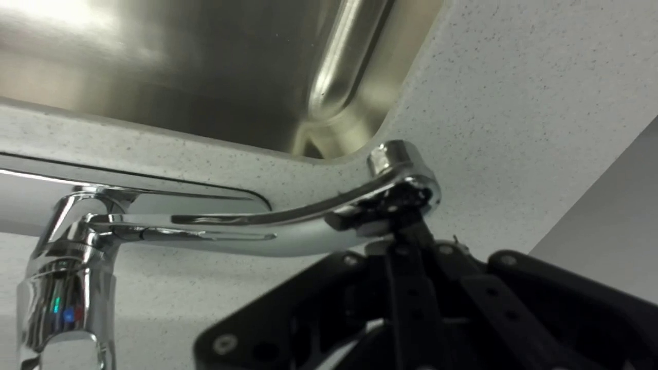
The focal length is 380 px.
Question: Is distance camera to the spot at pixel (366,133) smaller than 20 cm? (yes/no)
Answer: No

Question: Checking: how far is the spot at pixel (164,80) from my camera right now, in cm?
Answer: Roughly 36.8 cm

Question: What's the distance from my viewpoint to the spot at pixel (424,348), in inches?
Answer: Roughly 3.0 in

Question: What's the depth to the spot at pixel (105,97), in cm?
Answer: Roughly 34.2 cm

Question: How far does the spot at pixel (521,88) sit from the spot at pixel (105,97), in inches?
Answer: Roughly 14.0 in

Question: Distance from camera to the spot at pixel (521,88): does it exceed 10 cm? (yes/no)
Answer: Yes

